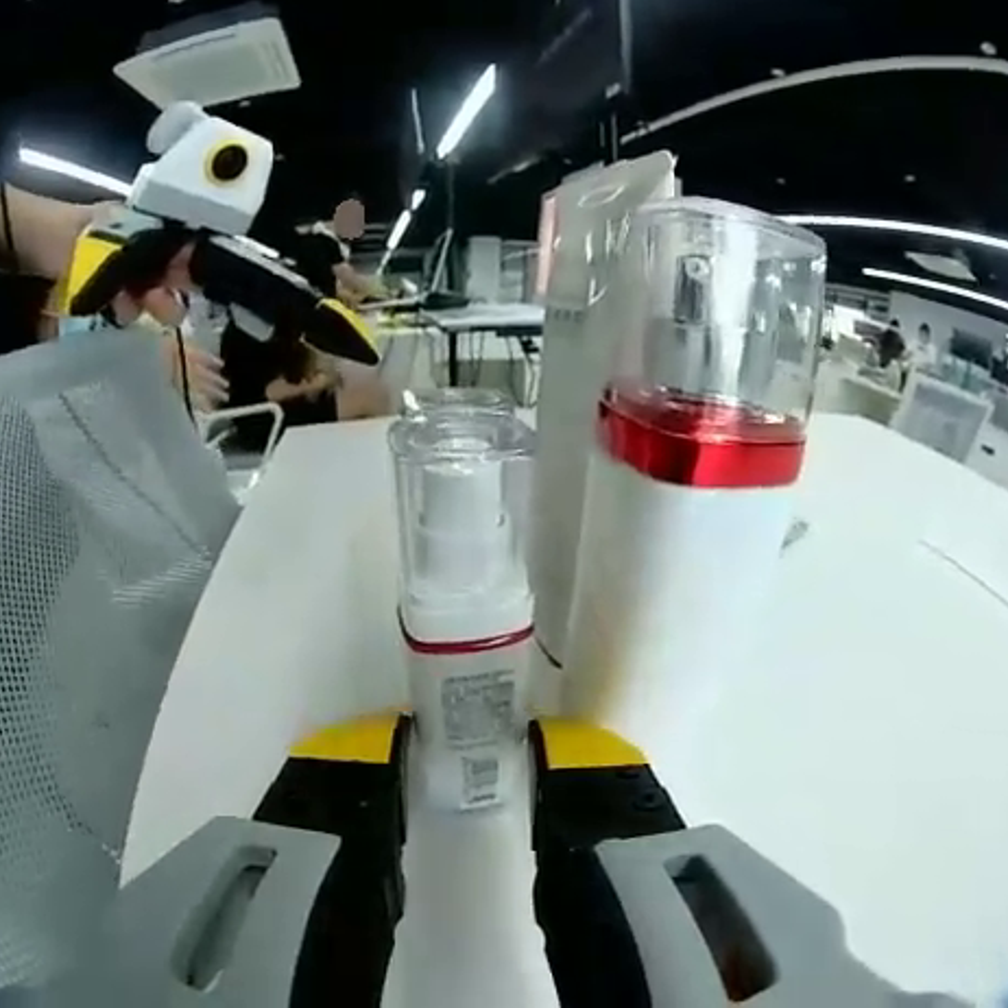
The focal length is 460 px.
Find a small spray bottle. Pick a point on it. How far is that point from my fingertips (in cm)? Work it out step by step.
Where the fingertips would meet: pixel (515, 691), depth ~ 12.8 cm
Small spray bottle: pixel (463, 592), depth ~ 8.9 cm
Forward = object depth - fingertip depth = 8.9 - 12.8 = -3.9 cm
Right of the fingertips ~ -1.4 cm
Down from the fingertips ~ -3.8 cm
Total distance = sqrt(forward**2 + right**2 + down**2) = sqrt((-3.9)**2 + (-1.4)**2 + (-3.8)**2) = 5.6 cm
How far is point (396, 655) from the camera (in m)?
0.199
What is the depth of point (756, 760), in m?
0.136
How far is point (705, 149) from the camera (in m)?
2.971
